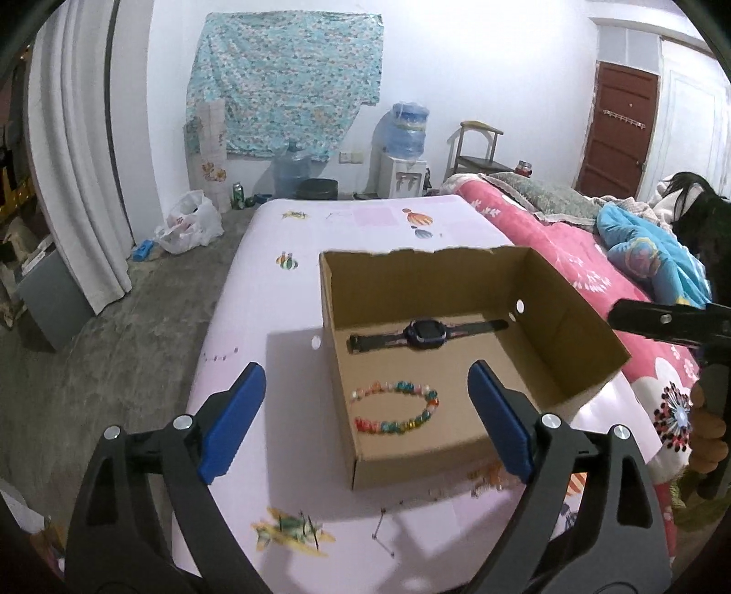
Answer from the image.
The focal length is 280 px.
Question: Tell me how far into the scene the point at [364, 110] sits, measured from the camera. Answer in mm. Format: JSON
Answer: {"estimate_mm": 1676}

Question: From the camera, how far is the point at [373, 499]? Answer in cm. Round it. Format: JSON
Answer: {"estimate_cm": 20}

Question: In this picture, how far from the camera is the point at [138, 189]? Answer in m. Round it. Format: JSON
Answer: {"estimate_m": 1.11}

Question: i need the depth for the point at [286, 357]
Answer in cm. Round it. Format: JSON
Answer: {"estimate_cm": 31}

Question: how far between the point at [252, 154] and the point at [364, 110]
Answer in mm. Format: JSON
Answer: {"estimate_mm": 840}

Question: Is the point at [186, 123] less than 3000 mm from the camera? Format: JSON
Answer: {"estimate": true}

